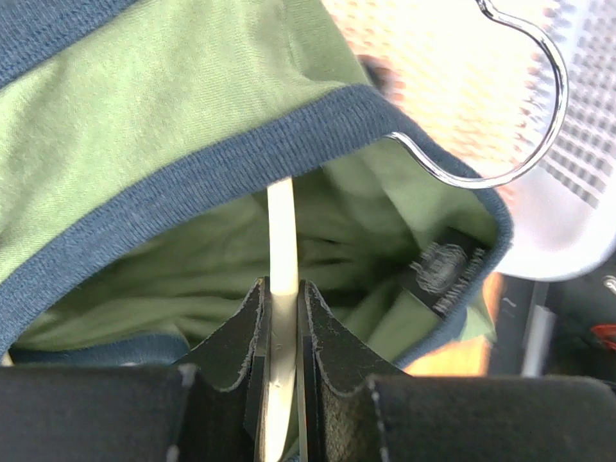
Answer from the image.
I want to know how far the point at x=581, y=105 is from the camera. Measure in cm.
The estimated depth of the point at x=581, y=105 from the camera is 25.7 centimetres.
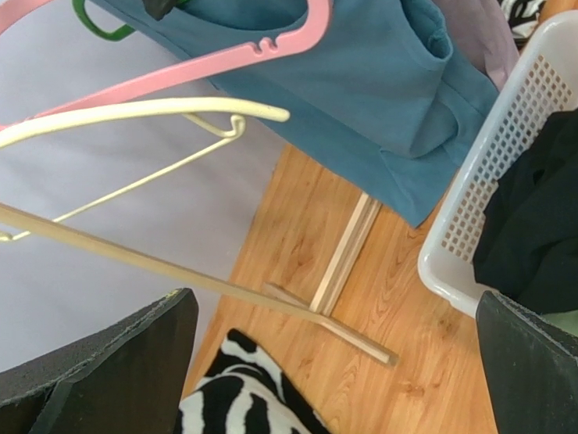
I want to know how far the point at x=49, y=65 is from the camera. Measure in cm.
The estimated depth of the point at x=49, y=65 from the camera is 68.2 centimetres.
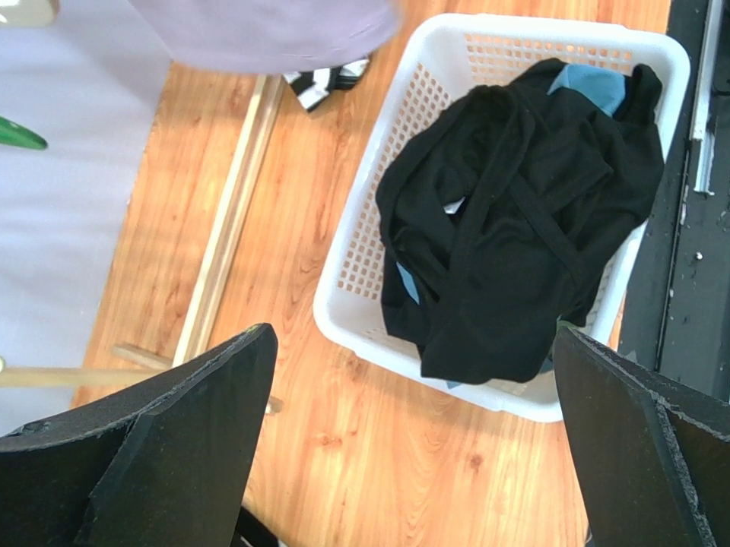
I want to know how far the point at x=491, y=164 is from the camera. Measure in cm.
The estimated depth of the point at x=491, y=164 from the camera is 33.3 centimetres.
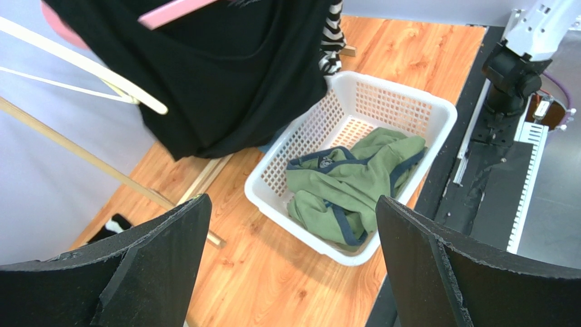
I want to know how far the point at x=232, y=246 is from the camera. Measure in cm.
The estimated depth of the point at x=232, y=246 from the camera is 61.6 centimetres.
